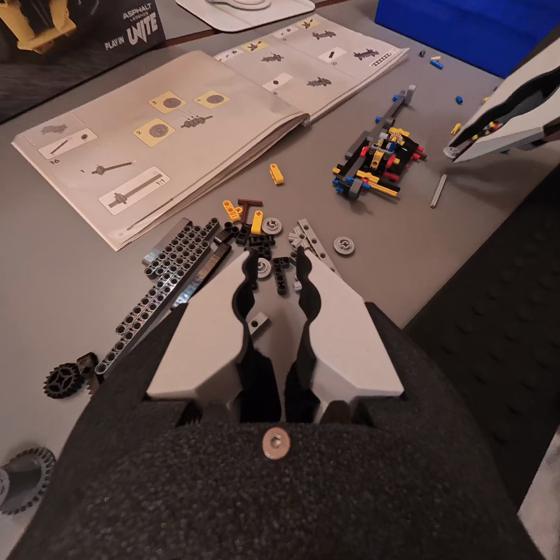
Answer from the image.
Quick one: the grey table seen at (60, 288) or the blue bin seen at (466, 33), which is farther out from the camera? Return JSON.
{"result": "blue bin"}

What's the range from the camera to the dark perforated mat seen at (500, 318) (cm)? Round it. Return JSON.
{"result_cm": 17}

Give the depth of the point at (543, 402) relative to the camera. Give it in cm. Round it. Return JSON.
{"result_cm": 15}

Find the distance between the point at (59, 47) and the camera. Give it in cm. Round it. Return JSON.
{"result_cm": 26}

